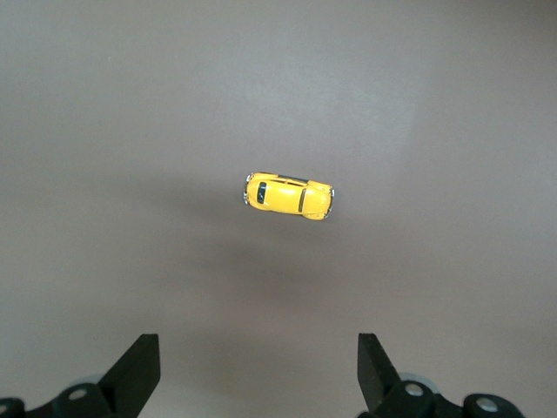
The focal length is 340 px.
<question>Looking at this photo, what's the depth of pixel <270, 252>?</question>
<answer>445 mm.</answer>
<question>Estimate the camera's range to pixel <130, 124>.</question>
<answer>413 mm.</answer>
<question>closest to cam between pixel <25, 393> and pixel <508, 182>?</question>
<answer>Pixel <508, 182>.</answer>
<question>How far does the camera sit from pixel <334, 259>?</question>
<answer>445 mm.</answer>
